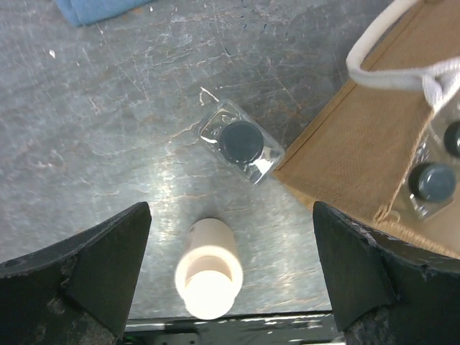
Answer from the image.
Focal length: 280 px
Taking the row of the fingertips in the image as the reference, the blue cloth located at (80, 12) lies above it.
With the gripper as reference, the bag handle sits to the right.
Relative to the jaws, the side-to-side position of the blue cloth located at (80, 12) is 188 mm left.
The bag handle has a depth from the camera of 163 mm.
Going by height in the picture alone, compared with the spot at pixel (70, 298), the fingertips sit higher.
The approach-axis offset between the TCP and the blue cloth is 298 mm.
